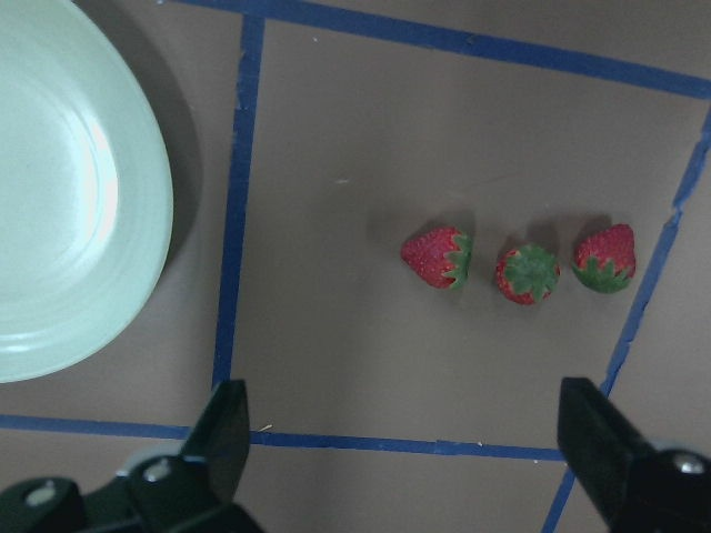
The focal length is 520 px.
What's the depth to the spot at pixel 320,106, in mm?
It's roughly 246 millimeters from the lens.
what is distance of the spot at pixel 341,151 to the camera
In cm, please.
About 25.5 centimeters from the camera.
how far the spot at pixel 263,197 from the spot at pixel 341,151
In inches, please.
Straight line: 1.8 inches.
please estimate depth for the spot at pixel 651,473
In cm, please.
Around 9.9 centimeters.
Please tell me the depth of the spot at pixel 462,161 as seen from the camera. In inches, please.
I'd say 10.4 inches.
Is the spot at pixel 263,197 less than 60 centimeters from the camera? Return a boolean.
True
